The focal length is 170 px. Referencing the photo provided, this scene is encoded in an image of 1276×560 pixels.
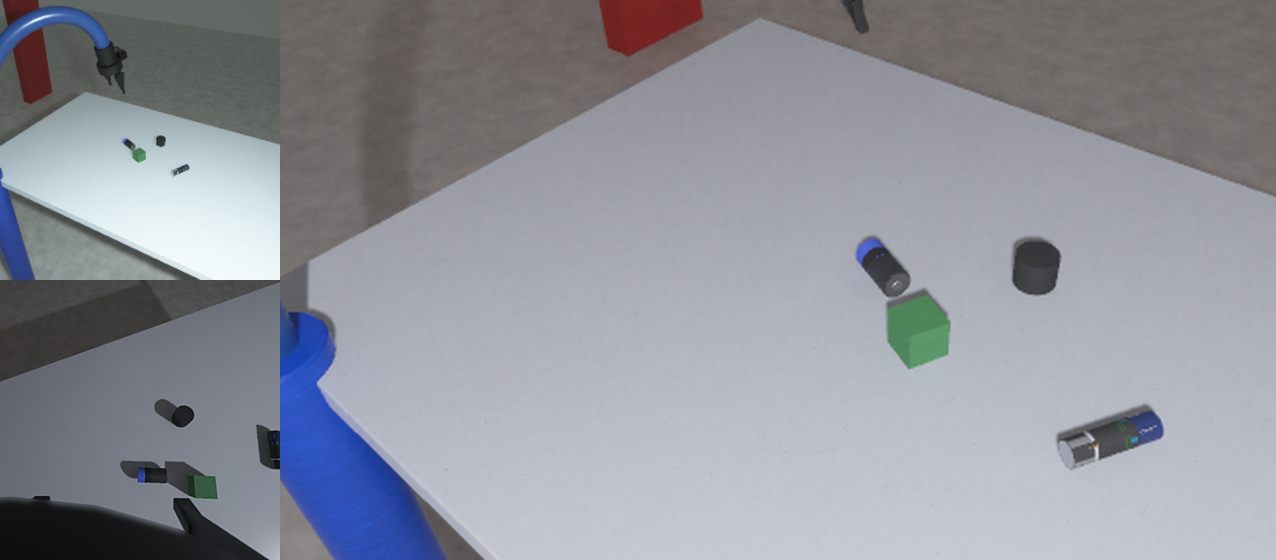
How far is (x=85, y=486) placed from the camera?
12.37 inches

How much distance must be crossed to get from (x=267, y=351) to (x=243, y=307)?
13.5 centimetres

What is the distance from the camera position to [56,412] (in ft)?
1.16

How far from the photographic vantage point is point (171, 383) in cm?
38.7

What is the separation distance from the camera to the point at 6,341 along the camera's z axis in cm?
116.5

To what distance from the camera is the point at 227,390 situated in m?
0.39

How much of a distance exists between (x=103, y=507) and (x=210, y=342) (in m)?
0.42

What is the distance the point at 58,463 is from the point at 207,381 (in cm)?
35.3

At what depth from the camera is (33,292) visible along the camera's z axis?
1.31 meters

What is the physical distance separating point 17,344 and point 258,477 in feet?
4.92

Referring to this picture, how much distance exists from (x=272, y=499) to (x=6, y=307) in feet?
6.10

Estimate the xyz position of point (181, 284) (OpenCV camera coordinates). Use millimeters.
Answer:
(321, -1052, 1390)

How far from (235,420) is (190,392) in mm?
105

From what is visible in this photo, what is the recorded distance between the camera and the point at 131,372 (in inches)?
15.40

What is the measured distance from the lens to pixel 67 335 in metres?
1.20

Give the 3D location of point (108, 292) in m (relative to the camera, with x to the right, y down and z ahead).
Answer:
(-0.250, -0.988, 1.339)

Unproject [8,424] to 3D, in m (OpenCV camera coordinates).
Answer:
(-0.274, 0.010, 0.340)

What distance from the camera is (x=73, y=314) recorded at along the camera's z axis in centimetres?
126.2

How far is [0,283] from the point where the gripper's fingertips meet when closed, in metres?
2.02
